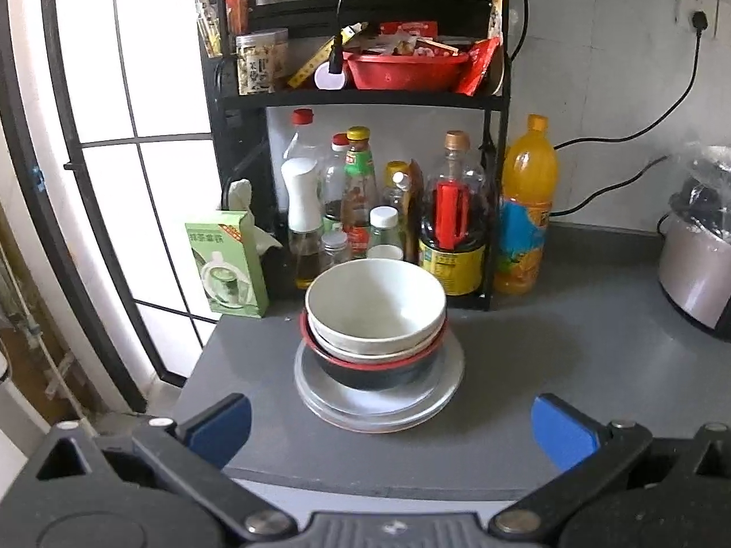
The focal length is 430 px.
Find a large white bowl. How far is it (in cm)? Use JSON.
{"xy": [368, 307], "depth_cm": 56.4}
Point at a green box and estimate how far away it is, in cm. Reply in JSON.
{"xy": [221, 237], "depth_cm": 57.9}
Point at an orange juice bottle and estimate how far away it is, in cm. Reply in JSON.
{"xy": [531, 164], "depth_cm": 56.9}
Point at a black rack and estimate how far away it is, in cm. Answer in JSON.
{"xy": [467, 16], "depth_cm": 56.9}
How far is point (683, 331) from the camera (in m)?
0.634
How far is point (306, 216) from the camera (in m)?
0.636
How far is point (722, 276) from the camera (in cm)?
54.3
